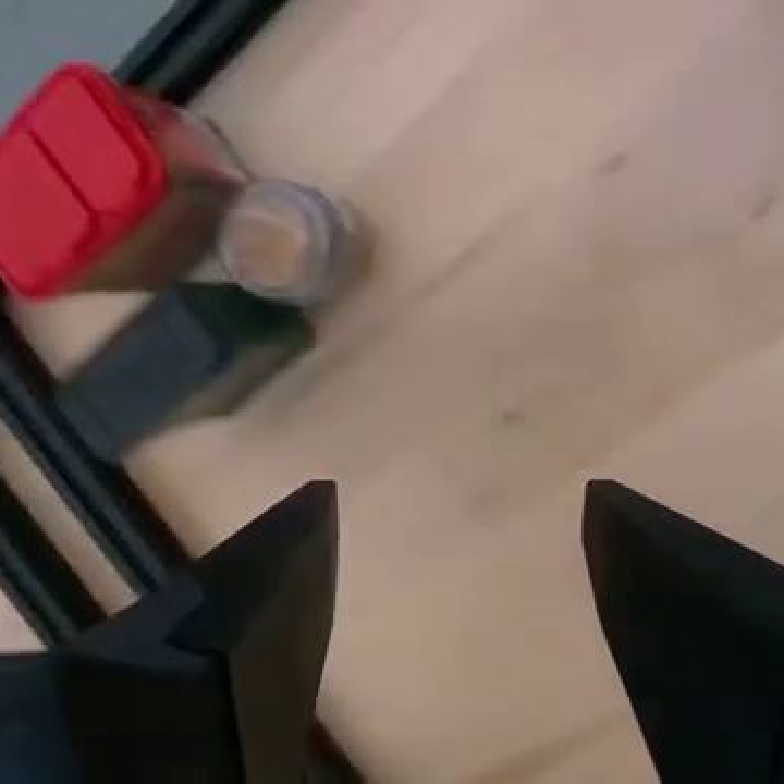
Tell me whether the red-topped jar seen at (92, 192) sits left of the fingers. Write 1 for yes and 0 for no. 1
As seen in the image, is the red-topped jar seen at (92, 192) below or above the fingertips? The red-topped jar seen at (92, 192) appears above the fingertips in the image.
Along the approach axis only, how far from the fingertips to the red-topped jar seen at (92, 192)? Something like 4.4 inches.
